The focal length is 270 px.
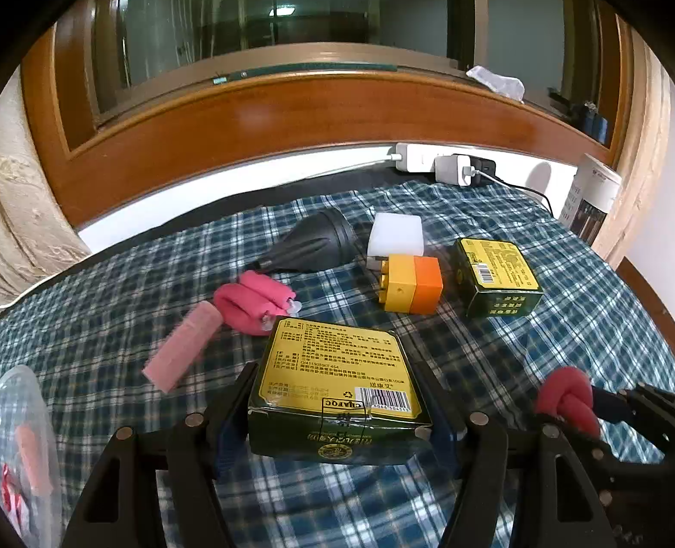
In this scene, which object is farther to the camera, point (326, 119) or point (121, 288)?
point (326, 119)

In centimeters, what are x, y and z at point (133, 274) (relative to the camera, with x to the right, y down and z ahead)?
(-23.9, -0.5, 24.3)

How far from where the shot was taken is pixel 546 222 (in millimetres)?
312

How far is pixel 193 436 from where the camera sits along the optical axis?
0.06 metres

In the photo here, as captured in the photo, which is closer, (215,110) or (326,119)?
(215,110)

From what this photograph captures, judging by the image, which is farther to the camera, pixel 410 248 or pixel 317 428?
pixel 410 248

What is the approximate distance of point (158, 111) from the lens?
0.23m

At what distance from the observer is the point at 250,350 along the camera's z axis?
17.5cm

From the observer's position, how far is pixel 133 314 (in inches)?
7.80

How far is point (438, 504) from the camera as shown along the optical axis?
0.306ft

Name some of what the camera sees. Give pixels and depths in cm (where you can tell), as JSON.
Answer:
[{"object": "red roller", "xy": [566, 400]}, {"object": "pink knotted roller", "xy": [252, 301], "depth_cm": 17.2}, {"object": "yellow-orange block", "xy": [411, 284], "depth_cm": 17.6}, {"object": "yellow label", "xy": [333, 377], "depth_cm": 9.4}, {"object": "clear plastic container", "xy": [19, 445]}, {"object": "black cone", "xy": [312, 248], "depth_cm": 19.7}]

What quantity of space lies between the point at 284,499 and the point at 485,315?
0.19 m

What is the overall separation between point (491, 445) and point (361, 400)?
4.7cm

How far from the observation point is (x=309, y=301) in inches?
8.15

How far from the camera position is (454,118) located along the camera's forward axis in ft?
1.18

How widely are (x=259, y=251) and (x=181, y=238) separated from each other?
124 mm

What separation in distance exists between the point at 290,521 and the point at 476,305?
189 millimetres

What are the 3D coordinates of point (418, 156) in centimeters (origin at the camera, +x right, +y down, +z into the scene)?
(12.2, -17.9, 36.0)
